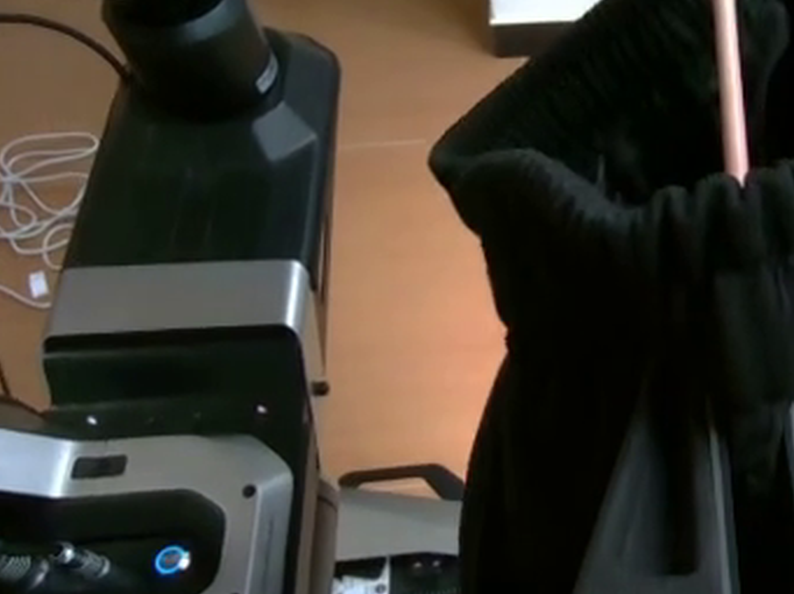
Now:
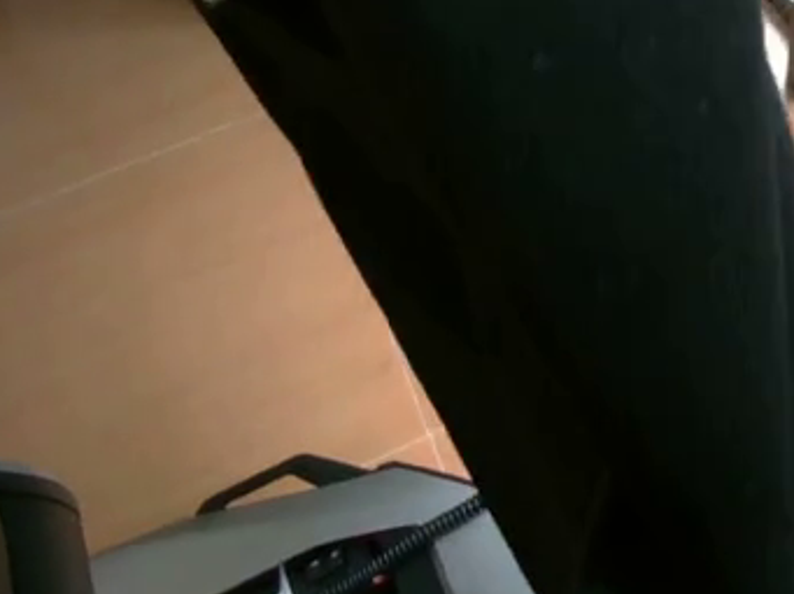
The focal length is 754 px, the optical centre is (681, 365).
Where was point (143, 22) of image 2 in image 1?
[415, 28]
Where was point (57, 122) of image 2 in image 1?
hidden
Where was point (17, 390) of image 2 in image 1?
hidden
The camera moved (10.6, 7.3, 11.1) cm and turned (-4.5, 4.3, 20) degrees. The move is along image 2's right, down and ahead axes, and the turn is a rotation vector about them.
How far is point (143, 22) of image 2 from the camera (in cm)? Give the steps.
Match in image 1: (415, 28)
Lens distortion: too large to triangulate
Depth ≈ 157.2 cm
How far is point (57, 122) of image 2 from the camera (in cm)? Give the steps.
Match in image 1: hidden, so can't triangulate
Depth ≈ 146.9 cm
